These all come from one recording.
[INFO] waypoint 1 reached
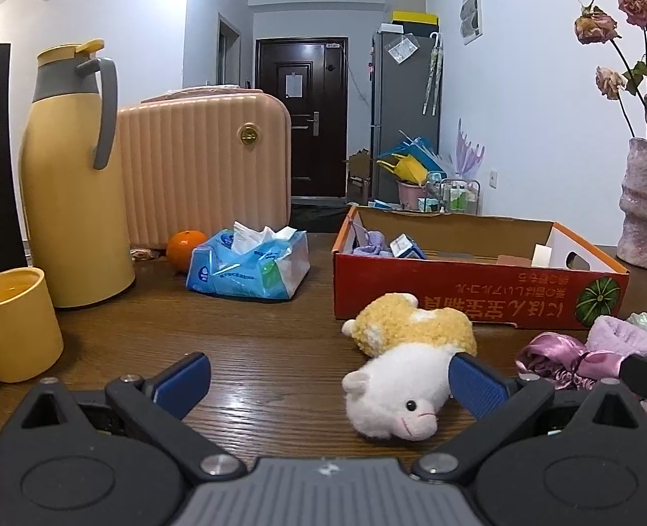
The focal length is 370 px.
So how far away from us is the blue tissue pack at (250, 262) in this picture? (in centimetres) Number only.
41.2
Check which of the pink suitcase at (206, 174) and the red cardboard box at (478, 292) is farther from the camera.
pink suitcase
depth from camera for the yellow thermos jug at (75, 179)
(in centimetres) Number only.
33.6
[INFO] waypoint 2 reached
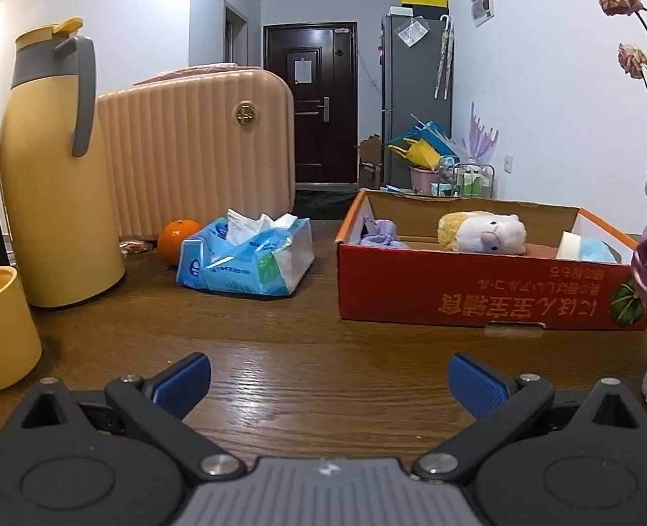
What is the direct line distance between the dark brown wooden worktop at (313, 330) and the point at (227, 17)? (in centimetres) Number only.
381.0
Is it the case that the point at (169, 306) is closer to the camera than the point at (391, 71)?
yes
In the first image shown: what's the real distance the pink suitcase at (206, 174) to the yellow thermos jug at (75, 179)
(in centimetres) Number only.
19.9
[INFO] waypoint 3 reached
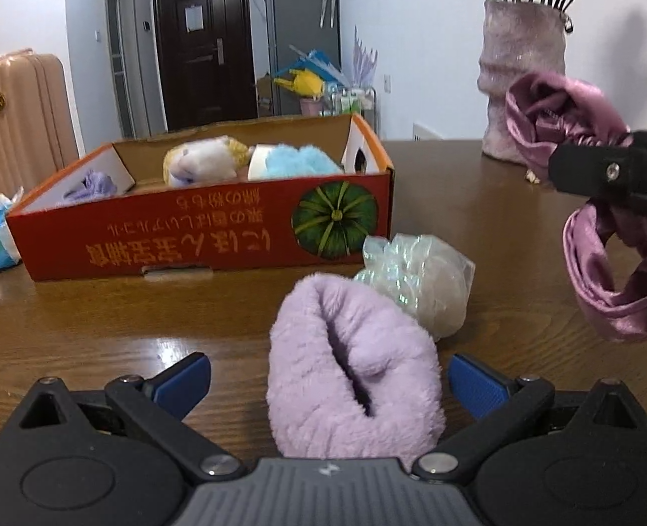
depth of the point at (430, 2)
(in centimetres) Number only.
105.6
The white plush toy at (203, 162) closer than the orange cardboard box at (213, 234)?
no
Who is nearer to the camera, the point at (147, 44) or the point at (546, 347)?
point at (546, 347)
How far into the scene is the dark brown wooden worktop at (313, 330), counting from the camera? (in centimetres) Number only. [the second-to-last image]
31.3
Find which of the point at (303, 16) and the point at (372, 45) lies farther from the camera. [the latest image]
point at (303, 16)
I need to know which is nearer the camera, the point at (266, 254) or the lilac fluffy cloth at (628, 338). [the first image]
lilac fluffy cloth at (628, 338)
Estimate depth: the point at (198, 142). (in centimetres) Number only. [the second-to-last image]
44.8
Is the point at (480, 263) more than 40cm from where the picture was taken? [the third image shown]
no
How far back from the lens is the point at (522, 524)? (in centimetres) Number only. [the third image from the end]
4.0
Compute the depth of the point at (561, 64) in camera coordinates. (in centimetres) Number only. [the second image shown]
108.6
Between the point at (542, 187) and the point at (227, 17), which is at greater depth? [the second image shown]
point at (227, 17)
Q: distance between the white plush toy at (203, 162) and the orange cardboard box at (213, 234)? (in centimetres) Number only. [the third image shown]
10.5
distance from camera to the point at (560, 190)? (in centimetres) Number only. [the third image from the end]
117.6
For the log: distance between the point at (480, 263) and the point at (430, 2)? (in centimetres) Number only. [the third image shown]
124.3
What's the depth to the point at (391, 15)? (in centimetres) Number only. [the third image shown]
144.7
